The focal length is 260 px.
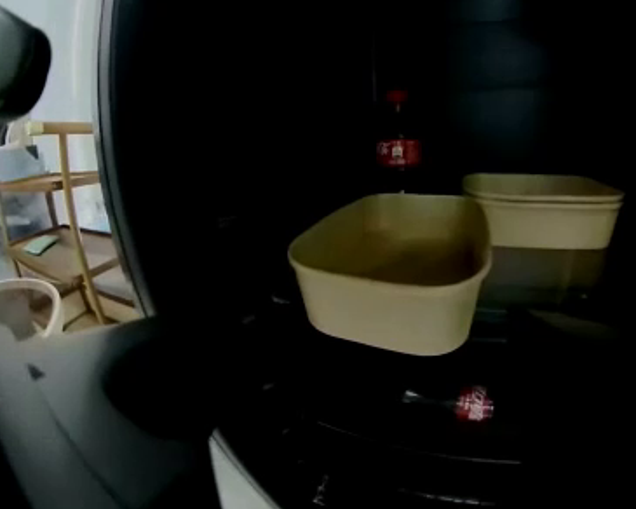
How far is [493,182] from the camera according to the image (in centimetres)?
26.7

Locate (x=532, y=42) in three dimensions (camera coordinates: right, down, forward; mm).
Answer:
(280, -266, 198)

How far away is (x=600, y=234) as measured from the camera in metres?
0.164

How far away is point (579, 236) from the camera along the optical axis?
0.577 ft

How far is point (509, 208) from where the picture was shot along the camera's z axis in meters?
0.197

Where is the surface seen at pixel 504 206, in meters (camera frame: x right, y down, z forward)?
(0.168, -0.036, 0.199)

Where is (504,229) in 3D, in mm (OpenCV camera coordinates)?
(174, -16, 210)

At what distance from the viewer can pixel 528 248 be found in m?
0.207

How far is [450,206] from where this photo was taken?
0.711 feet

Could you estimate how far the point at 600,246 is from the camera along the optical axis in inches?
6.64

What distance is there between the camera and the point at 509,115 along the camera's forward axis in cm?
26.0

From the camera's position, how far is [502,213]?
0.668 feet
